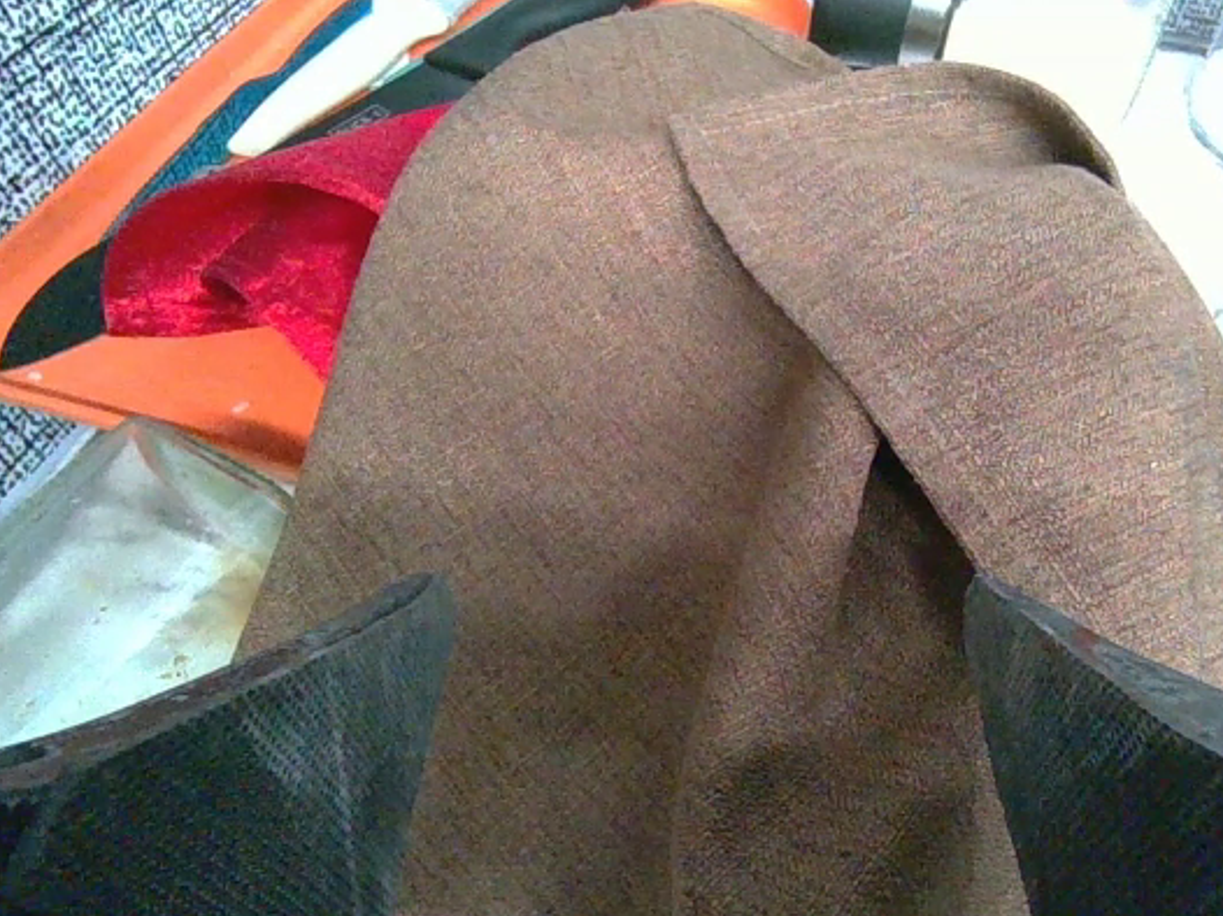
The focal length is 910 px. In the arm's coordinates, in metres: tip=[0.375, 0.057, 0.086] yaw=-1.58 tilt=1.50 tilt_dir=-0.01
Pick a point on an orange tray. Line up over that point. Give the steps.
Orange tray: pixel (235, 389)
Spot straight below the gripper: (669, 695)
Offset right in the image ≈ -0.130 m
Offset up in the image ≈ 0.106 m
Image right, in the arm's axes = (cos(yaw), sin(yaw)) = (cos(-1.58), sin(-1.58)) = (-0.009, -1.000)
Image up, in the arm's axes = (-sin(yaw), cos(yaw)) = (1.000, -0.009)
Move = offset right · image right + offset up · image up = -0.130 · (-0.009, -1.000) + 0.106 · (1.000, -0.009) = (0.107, 0.129) m
Target = tip + move = (0.375, 0.057) + (0.107, 0.129) = (0.482, 0.186) m
Length of the move = √(0.107² + 0.129²) = 0.168 m
Lined up already (within 0.02 m)? 0.168 ≥ 0.02, so no
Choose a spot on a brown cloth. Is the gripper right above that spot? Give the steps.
Brown cloth: pixel (742, 340)
Spot straight below the gripper: (669, 695)
Offset right in the image ≈ 0.013 m
Offset up in the image ≈ 0.077 m
Image right, in the arm's axes = (cos(yaw), sin(yaw)) = (cos(-1.58), sin(-1.58)) = (-0.009, -1.000)
Image up, in the arm's axes = (-sin(yaw), cos(yaw)) = (1.000, -0.009)
Move = offset right · image right + offset up · image up = 0.013 · (-0.009, -1.000) + 0.077 · (1.000, -0.009) = (0.077, -0.014) m
Target = tip + move = (0.375, 0.057) + (0.077, -0.014) = (0.452, 0.043) m
Length of the move = √(0.077² + (-0.014)²) = 0.078 m
Lined up (within 0.02 m)? 0.078 ≥ 0.02, so no
